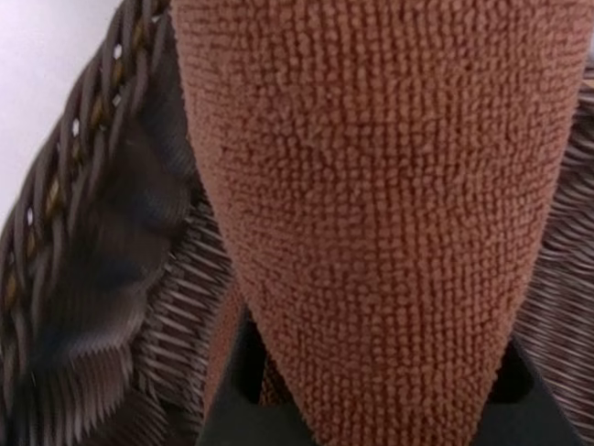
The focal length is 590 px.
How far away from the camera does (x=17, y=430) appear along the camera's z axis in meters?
0.151

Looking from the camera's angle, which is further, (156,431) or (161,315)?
(161,315)

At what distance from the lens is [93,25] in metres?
0.270

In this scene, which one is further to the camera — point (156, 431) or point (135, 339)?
point (135, 339)

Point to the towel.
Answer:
[391, 140]

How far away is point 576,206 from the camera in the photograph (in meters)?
0.248

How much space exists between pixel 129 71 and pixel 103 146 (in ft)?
0.076

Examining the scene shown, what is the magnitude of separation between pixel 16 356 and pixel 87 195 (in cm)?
4.7

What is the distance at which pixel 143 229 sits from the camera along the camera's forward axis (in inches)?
8.30

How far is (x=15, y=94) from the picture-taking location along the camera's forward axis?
10.00 inches

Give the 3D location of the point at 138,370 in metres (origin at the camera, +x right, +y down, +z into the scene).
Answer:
(-0.061, 0.056, 0.225)

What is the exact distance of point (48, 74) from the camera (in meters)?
0.259

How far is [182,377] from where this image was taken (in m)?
0.230

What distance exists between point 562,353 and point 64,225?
23.8cm

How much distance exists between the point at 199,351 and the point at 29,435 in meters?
0.083

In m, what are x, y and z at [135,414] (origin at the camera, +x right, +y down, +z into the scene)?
(-0.056, 0.067, 0.206)

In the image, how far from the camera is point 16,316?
0.497ft
